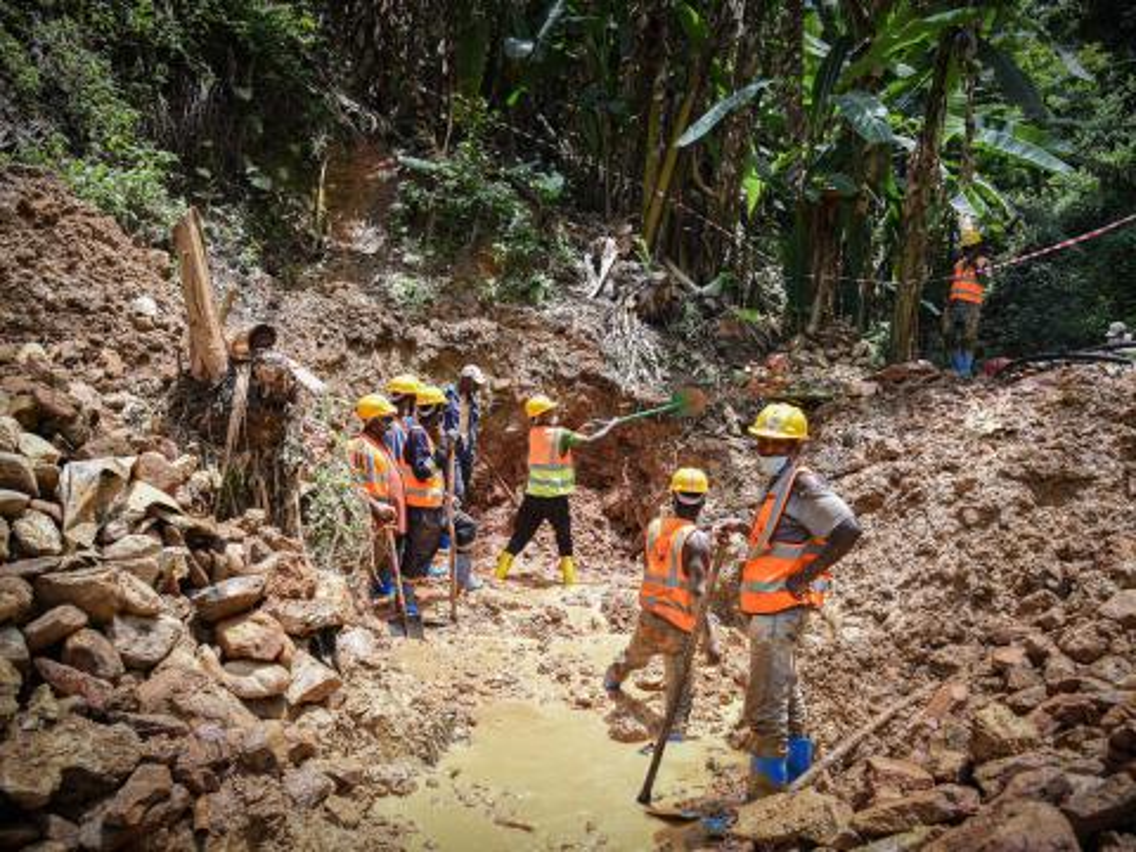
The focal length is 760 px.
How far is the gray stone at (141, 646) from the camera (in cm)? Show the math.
Edge pixels: (107, 632), (184, 632)
Real size ~ 32.9 cm
Size in the image = 184 - 107 = 77 px
Depth = focal length * real size / size in the image = 760 * 32.9 / 77 = 324.7 cm
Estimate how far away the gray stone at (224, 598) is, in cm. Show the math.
Edge pixels: (194, 611), (266, 584)
Real size ~ 37.7 cm
Size in the image = sqrt((266 - 194)**2 + (611 - 584)**2) = 77 px
Depth = focal length * real size / size in the image = 760 * 37.7 / 77 = 372.1 cm
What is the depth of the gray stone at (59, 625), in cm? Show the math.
Edge pixels: (28, 650), (85, 613)
Real size ~ 26.9 cm
Size in the image = sqrt((85 - 28)**2 + (650 - 613)**2) = 68 px
Depth = focal length * real size / size in the image = 760 * 26.9 / 68 = 300.6 cm
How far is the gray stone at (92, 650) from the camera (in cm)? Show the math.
Edge pixels: (63, 642), (125, 670)
Real size ~ 27.3 cm
Size in the image = sqrt((125 - 63)**2 + (670 - 642)**2) = 68 px
Depth = focal length * real size / size in the image = 760 * 27.3 / 68 = 305.1 cm
